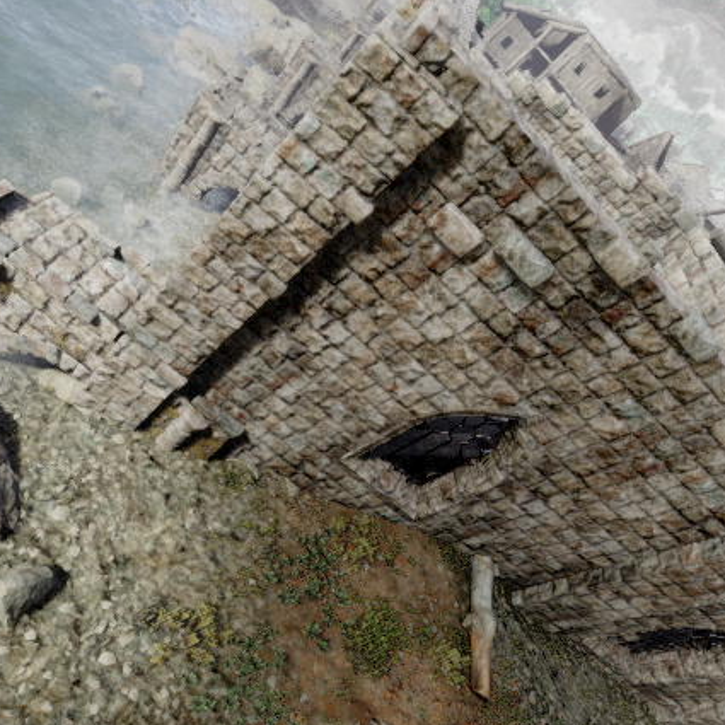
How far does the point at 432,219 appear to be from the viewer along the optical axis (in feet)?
23.7

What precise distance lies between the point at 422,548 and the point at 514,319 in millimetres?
5436

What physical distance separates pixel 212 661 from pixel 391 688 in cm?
289

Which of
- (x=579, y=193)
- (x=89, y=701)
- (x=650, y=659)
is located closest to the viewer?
(x=579, y=193)

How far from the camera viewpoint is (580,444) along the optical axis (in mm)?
9147

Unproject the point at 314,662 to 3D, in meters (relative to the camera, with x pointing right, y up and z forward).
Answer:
(-0.80, -4.86, 8.80)

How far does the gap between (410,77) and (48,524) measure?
8.62 meters

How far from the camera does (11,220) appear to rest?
30.8 ft

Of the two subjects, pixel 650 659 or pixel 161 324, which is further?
pixel 650 659

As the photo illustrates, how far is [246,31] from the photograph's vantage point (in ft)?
103

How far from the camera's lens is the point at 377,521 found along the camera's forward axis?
11.2 metres

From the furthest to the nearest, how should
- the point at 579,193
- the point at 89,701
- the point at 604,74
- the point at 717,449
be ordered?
the point at 604,74
the point at 717,449
the point at 89,701
the point at 579,193

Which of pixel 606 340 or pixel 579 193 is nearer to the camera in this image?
pixel 579 193

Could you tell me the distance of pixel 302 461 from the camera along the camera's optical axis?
1067cm

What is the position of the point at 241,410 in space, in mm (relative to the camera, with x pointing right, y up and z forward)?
(-2312, -896, 10147)

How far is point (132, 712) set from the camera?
7475 millimetres

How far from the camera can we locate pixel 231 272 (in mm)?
7957

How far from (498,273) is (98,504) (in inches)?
303

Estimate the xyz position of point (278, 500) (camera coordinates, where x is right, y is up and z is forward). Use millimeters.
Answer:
(-1716, -2775, 10882)

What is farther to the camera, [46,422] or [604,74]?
[604,74]

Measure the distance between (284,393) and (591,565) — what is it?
273 inches

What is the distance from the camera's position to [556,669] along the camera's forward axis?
38.5ft

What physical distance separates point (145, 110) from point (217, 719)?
20430 mm
